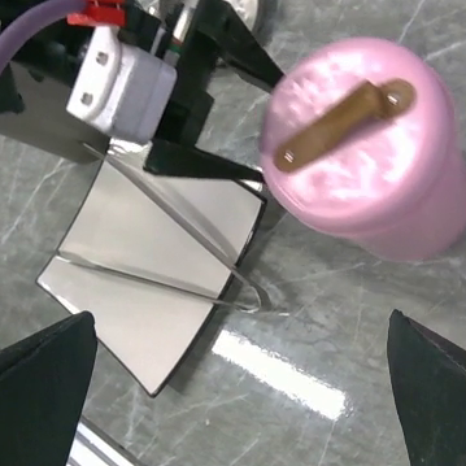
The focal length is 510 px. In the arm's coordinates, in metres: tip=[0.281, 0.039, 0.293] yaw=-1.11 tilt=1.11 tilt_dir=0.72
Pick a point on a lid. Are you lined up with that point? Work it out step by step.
Lid: at (371, 177)
Where the gripper would land, going straight down: (425, 340)
Offset right in the image ≈ 0.011 m, after correcting for the viewing angle (in raw pixels, the point is left of the landing spot)
Offset up in the image ≈ 0.076 m
Image right, in the arm's axes = (cos(yaw), sin(yaw)) = (cos(-1.11), sin(-1.11)) = (0.445, -0.896)
Image up, in the arm's axes = (-sin(yaw), cos(yaw)) = (0.896, 0.445)
Move = offset right * image right + offset up * image up = 0.011 * (0.445, -0.896) + 0.076 * (0.896, 0.445) = (0.073, 0.024) m
Target = tip + move = (0.281, 0.039) + (0.073, 0.024) = (0.354, 0.063) m
Length of the move = sqrt(0.073^2 + 0.024^2) = 0.077 m
Lined up (within 0.02 m)? 0.077 >= 0.02, so no
